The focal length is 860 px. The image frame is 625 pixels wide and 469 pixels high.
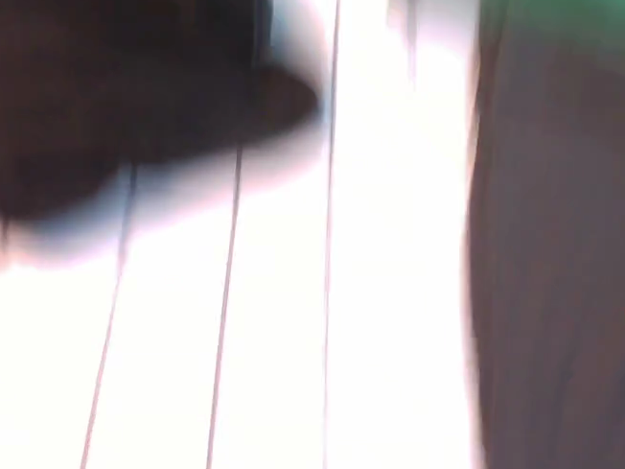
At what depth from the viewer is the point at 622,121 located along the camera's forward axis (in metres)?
0.572

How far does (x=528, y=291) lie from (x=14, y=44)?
0.275 m

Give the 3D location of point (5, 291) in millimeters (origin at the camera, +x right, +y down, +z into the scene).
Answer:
(-131, 25, 386)

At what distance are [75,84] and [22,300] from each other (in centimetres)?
9.5

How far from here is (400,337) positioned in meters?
0.420

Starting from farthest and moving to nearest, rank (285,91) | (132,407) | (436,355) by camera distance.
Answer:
(285,91), (436,355), (132,407)

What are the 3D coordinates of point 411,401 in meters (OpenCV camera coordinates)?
(0.046, 0.078, 0.399)

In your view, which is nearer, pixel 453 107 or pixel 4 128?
pixel 4 128

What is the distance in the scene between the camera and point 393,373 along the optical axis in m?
0.406

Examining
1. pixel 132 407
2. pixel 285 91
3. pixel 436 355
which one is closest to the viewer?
pixel 132 407

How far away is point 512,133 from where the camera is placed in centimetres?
53.9

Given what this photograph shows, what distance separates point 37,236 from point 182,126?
0.084 m

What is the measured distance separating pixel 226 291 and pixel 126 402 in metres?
0.073

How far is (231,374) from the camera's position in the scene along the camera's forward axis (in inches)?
15.20

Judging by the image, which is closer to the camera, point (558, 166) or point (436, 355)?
point (436, 355)

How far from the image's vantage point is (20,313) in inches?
15.00

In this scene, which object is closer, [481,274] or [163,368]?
[163,368]

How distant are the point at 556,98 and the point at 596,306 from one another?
0.167m

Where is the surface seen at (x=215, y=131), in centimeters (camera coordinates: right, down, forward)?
(-4.9, -5.2, 44.8)

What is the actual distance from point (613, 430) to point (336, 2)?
32.1cm

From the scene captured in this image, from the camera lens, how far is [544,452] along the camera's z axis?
0.399m

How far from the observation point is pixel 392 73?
1.790ft

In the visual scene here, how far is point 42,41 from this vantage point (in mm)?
376
